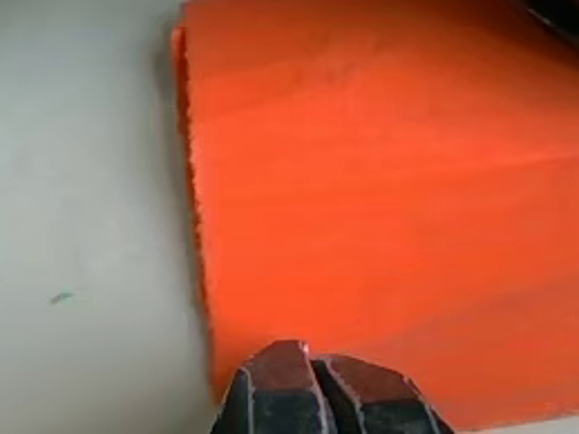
[request] depth of pixel x=27, y=32
I need it in cm.
[reply] I'd say 14.3 cm.
[request] Camera-to-pixel x=432, y=323 range (cm)?
[reply] 10.9 cm from the camera.
[request] How far is pixel x=421, y=128 from where the picture was taken (cm)?
[reply] Somewhere near 12.1 cm.
[request] Find the distance between pixel x=213, y=43 and the camera. I need it in cm.
[reply] Roughly 13.1 cm from the viewpoint.
[request] the camera and pixel x=117, y=307 less than 8 cm apart?
[reply] no
